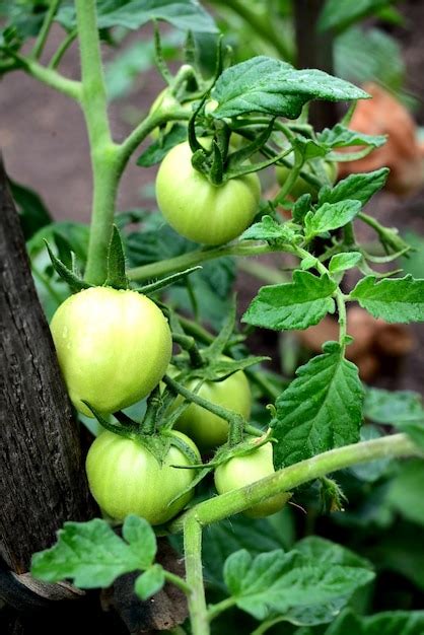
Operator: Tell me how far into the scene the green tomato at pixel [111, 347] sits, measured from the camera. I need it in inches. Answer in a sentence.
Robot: Looking through the camera, the green tomato at pixel [111, 347] is about 21.6 in away.
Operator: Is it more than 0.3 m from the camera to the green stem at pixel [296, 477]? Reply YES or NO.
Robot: YES
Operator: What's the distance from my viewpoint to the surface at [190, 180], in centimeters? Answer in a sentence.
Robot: The estimated depth of the surface at [190, 180] from the camera is 59.5 cm.
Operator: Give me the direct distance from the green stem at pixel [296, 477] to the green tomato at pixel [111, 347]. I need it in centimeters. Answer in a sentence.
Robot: The actual distance between the green stem at pixel [296, 477] and the green tomato at pixel [111, 347] is close to 9.7 cm.
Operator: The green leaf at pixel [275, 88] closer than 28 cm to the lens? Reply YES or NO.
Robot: NO
